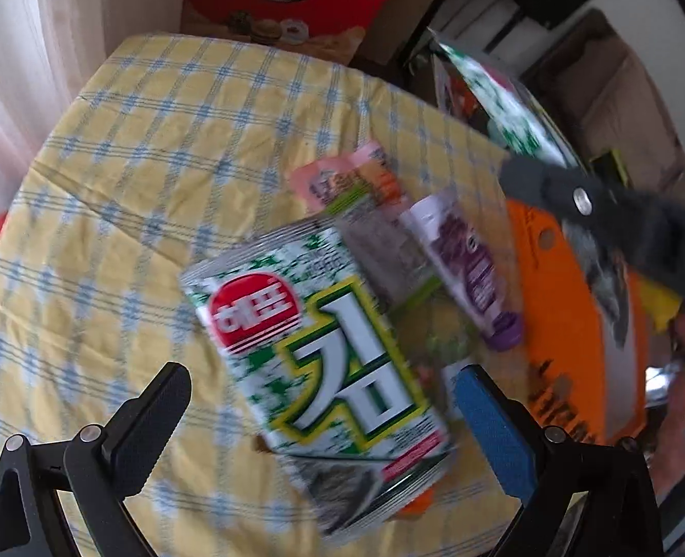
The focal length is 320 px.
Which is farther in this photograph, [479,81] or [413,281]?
[413,281]

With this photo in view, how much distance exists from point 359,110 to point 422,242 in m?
0.123

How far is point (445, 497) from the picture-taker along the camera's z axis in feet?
0.543

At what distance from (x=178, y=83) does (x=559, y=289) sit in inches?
12.77

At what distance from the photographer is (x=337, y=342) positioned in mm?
130

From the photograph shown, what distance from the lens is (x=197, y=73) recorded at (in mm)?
185

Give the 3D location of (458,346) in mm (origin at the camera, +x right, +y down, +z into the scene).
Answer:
(63, 36, 162)

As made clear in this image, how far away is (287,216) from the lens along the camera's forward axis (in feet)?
0.584

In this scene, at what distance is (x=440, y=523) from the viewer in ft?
0.518

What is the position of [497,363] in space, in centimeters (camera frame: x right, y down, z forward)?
(11.7, 6.3, 21.2)

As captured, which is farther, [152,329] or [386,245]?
[386,245]

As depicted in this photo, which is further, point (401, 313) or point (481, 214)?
point (481, 214)

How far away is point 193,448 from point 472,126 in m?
0.703

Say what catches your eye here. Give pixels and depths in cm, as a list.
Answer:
- purple pouch (474,263): 20.1 cm
- pink sachet (341,175): 19.4 cm

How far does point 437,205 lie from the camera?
0.597 ft

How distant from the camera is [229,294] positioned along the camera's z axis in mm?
125

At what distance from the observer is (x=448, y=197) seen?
0.191m

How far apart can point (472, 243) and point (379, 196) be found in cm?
7.1
